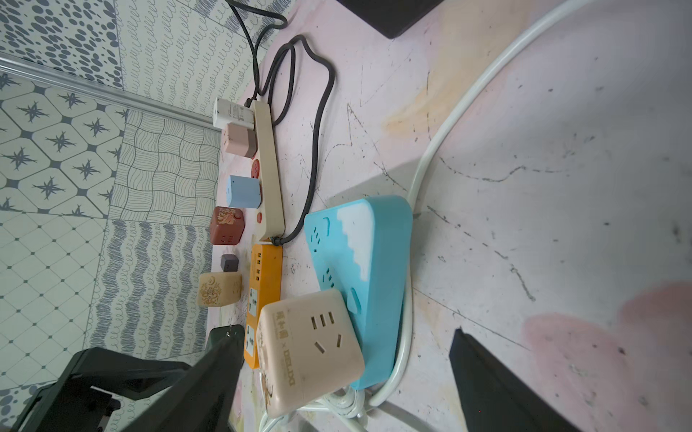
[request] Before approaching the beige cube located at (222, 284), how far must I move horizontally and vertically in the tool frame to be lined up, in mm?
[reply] 229 mm left, then 229 mm down.
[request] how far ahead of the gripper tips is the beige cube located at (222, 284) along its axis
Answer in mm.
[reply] 286 mm.
